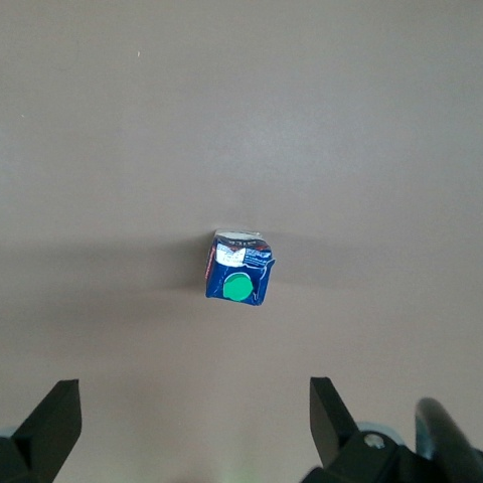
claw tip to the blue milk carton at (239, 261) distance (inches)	11.7
